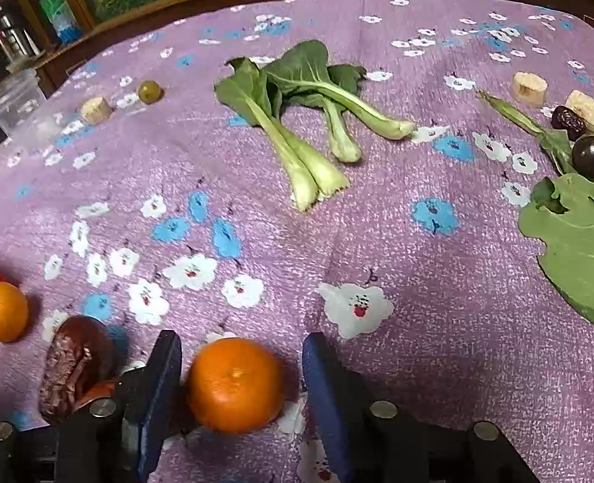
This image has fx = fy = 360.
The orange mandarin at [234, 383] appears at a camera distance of 10.2 cm.
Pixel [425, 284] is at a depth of 13.5 cm.
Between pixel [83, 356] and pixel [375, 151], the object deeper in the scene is pixel [375, 151].
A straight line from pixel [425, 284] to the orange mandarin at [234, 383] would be 8.2 cm long.
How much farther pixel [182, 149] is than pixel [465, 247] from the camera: 9.2 cm.
